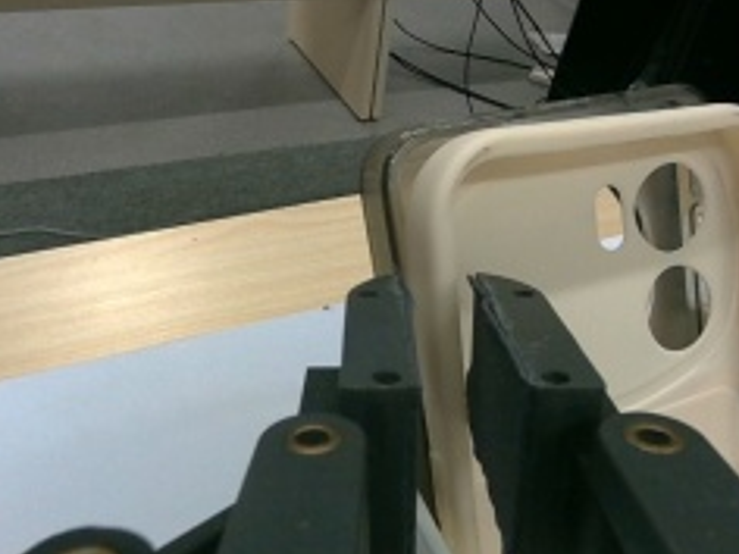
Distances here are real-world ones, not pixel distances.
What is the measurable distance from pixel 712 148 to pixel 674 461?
7.7 cm

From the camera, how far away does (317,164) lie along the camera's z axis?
5.336 ft

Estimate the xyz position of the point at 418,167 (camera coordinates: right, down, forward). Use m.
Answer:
(0.007, -0.015, 0.095)

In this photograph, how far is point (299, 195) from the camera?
1530 mm

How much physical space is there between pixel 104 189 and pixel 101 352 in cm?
131.0

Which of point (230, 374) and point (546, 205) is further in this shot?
point (230, 374)

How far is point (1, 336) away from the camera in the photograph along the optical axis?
0.292 meters

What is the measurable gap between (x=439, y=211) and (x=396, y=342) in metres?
0.020

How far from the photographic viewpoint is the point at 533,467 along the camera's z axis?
0.075 m

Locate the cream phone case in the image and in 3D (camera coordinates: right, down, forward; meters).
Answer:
(596,223), at (0.039, -0.009, 0.115)

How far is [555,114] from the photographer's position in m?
0.108

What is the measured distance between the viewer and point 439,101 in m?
1.889

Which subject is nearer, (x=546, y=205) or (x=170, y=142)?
(x=546, y=205)

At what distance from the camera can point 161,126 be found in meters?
1.703

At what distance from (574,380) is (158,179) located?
5.112 ft

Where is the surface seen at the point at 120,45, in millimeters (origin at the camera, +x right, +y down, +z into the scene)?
(-738, -688, 2035)

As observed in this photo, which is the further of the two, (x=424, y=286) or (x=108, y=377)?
(x=108, y=377)

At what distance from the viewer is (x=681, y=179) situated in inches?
4.85
